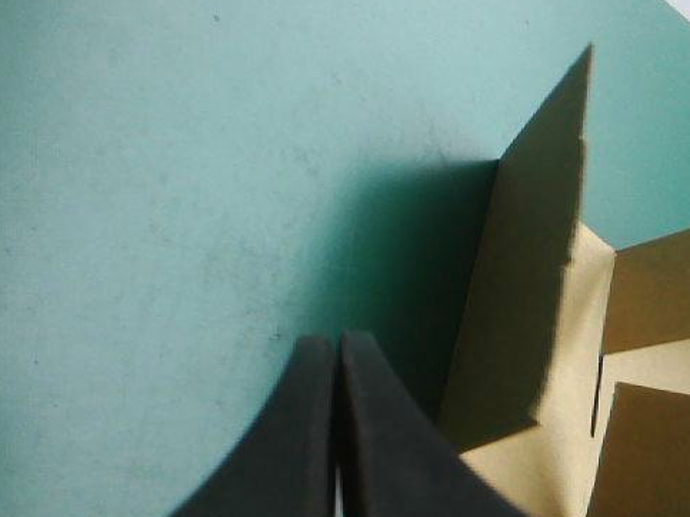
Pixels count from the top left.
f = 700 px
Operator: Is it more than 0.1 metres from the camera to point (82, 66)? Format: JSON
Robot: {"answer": true}
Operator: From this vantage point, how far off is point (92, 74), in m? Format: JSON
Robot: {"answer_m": 0.266}
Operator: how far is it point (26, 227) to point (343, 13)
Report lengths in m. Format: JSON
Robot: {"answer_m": 0.176}
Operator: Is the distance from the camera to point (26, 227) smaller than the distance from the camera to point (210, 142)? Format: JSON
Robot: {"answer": true}
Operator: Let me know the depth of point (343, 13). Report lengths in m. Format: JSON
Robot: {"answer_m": 0.330}
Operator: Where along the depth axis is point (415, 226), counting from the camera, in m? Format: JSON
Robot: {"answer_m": 0.325}
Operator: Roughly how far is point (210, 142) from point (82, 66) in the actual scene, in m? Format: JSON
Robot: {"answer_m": 0.056}
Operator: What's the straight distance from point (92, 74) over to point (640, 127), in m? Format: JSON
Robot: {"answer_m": 0.330}
